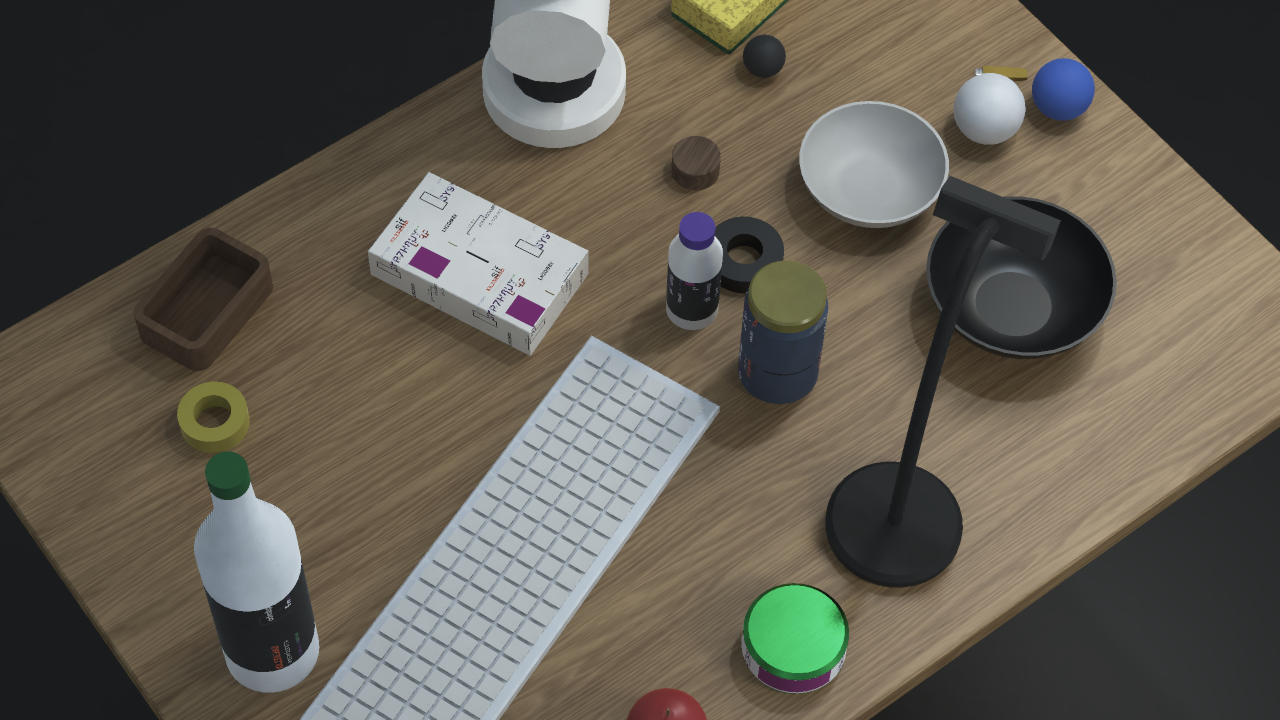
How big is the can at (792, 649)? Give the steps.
Real size ≈ 8.9 cm
Edge pixels: (784, 691), (805, 584)
Size in pixels = √((805 - 784)² + (691 - 584)²) = 109 px
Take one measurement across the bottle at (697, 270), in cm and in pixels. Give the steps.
Real size ≈ 4.5 cm
Edge pixels: (668, 269), (721, 272)
Size in pixels = √((721 - 668)² + (272 - 269)²) = 53 px
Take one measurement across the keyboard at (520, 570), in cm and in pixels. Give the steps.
Real size ≈ 13.2 cm
Edge pixels: (452, 518), (575, 612)
Size in pixels = √((575 - 452)² + (612 - 518)²) = 155 px
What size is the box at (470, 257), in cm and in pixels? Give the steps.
Real size ≈ 17.0 cm
Edge pixels: (393, 218), (564, 306)
Size in pixels = √((564 - 393)² + (306 - 218)²) = 192 px
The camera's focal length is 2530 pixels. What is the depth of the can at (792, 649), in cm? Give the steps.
Depth = focal length · real size / size in pixels = 2530 · 8.9 / 109 = 206.6 cm
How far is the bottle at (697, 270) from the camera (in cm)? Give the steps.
Depth = focal length · real size / size in pixels = 2530 · 4.5 / 53 = 214.8 cm
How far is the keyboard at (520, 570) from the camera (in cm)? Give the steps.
Depth = focal length · real size / size in pixels = 2530 · 13.2 / 155 = 215.5 cm
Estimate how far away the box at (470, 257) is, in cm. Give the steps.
Depth = focal length · real size / size in pixels = 2530 · 17.0 / 192 = 224.0 cm
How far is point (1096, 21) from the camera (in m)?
3.290
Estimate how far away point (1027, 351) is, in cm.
218.4
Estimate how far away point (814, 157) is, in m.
2.279
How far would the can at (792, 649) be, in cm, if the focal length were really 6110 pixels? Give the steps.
Depth = focal length · real size / size in pixels = 6110 · 8.9 / 109 = 498.9 cm
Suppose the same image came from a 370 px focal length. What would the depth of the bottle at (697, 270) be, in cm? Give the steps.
Depth = focal length · real size / size in pixels = 370 · 4.5 / 53 = 31.4 cm
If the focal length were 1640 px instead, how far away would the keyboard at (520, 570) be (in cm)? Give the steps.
Depth = focal length · real size / size in pixels = 1640 · 13.2 / 155 = 139.7 cm
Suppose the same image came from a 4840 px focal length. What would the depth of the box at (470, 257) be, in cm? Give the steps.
Depth = focal length · real size / size in pixels = 4840 · 17.0 / 192 = 428.5 cm
